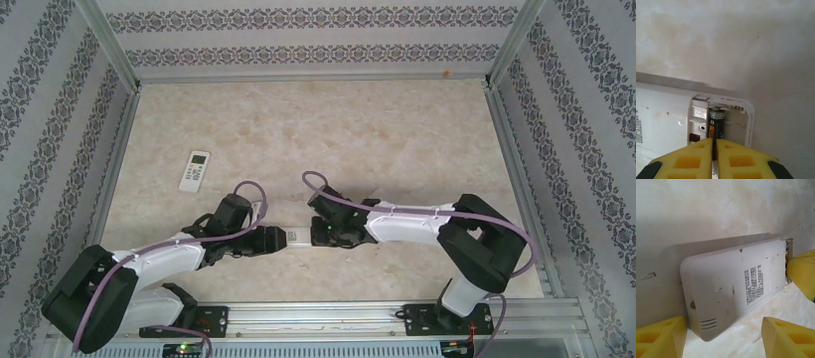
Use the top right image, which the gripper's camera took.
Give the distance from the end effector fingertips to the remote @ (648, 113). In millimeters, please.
47
